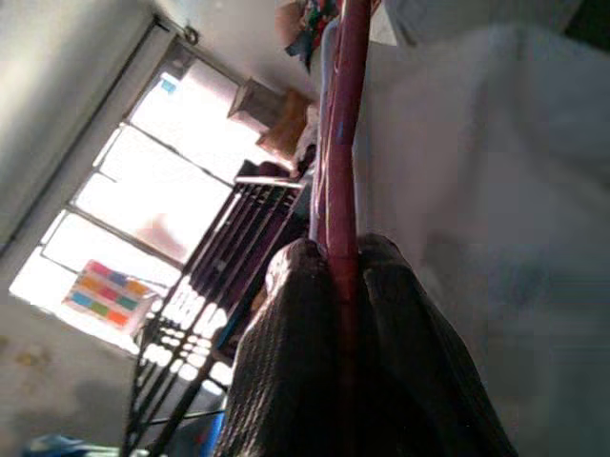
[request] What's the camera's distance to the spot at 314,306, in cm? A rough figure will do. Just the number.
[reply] 6
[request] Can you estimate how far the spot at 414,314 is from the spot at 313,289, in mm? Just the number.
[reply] 17
